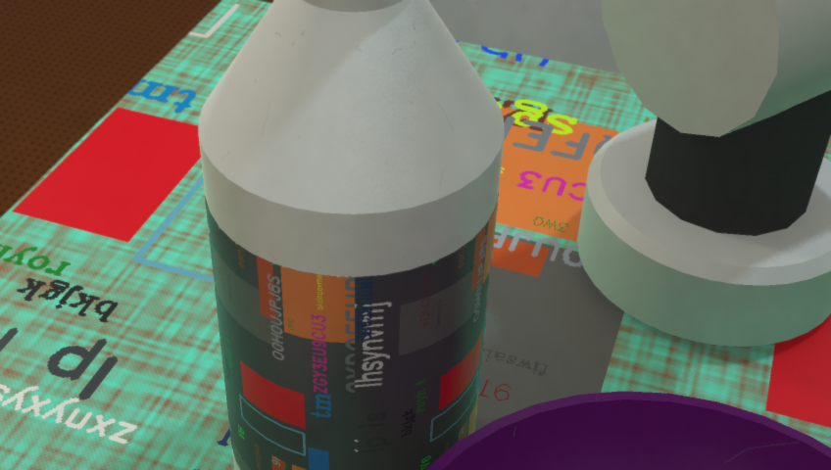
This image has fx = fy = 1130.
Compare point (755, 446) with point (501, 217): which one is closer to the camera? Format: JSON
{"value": "point (755, 446)"}
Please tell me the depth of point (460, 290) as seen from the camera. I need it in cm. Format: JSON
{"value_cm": 26.1}
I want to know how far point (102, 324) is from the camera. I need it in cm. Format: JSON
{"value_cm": 37.5}
